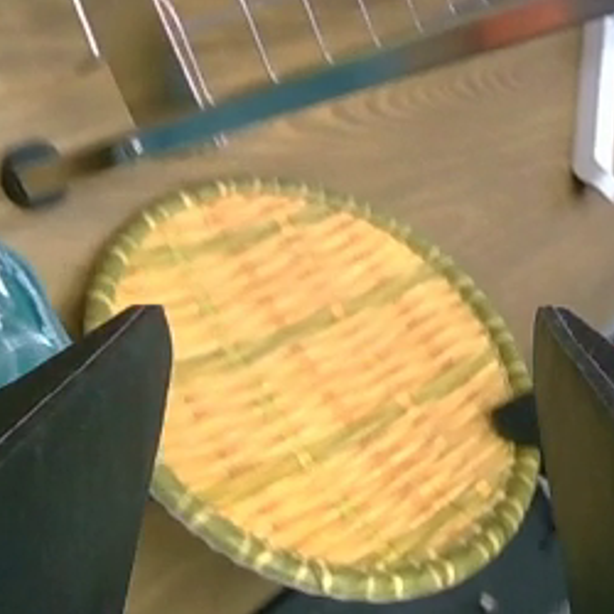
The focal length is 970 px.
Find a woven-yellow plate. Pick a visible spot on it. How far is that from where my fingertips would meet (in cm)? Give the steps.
Where the fingertips would meet: at (346, 320), depth ≈ 14.9 cm
Woven-yellow plate: at (335, 455), depth ≈ 35.0 cm
Forward = object depth − fingertip depth = 35.0 − 14.9 = 20.1 cm
Right of the fingertips ≈ -1.3 cm
Down from the fingertips ≈ 7.5 cm
Total distance = √(forward² + right² + down²) = √(20.1² + (-1.3)² + 7.5²) = 21.5 cm
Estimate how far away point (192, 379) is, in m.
0.34
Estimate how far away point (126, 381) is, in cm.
12.5
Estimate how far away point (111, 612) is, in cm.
11.9
